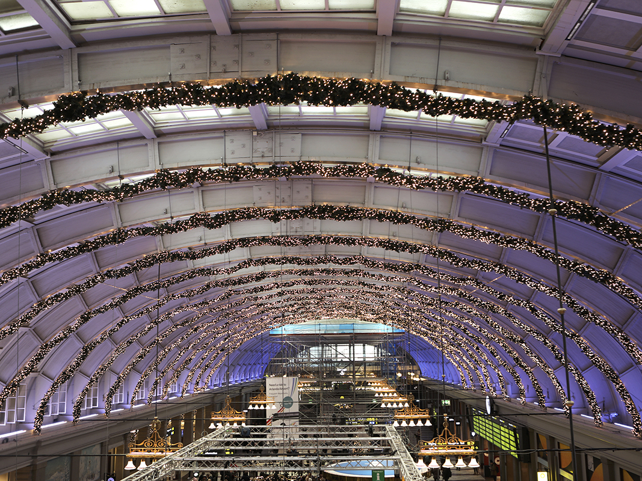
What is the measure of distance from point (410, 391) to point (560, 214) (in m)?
46.9

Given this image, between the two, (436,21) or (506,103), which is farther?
(506,103)

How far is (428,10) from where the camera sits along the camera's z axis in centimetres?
829

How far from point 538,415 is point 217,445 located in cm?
1742

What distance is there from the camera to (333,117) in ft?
39.8

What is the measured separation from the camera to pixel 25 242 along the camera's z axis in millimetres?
15606

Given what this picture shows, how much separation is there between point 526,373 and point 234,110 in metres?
24.4

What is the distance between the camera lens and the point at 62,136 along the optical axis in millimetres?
12390

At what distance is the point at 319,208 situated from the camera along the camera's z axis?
14.7 m

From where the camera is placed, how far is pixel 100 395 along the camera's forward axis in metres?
31.7

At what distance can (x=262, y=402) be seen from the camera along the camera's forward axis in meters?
41.9

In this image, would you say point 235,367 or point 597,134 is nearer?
point 597,134

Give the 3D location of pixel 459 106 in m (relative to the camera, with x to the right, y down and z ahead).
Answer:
(2.45, -2.37, 9.02)

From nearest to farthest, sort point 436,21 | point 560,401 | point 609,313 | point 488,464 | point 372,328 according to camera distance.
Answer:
point 436,21 → point 609,313 → point 560,401 → point 488,464 → point 372,328

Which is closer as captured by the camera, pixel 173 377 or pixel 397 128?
pixel 397 128

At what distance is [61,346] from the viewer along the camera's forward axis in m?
25.6

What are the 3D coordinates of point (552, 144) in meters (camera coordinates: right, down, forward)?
(5.24, -2.17, 11.49)

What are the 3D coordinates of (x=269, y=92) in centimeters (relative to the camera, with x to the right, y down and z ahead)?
(-86, -250, 866)

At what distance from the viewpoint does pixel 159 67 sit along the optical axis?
8.94m

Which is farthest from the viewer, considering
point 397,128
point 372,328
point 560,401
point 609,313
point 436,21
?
point 372,328

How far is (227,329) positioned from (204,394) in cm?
1052

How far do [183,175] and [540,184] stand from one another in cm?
858

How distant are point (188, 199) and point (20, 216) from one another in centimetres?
455
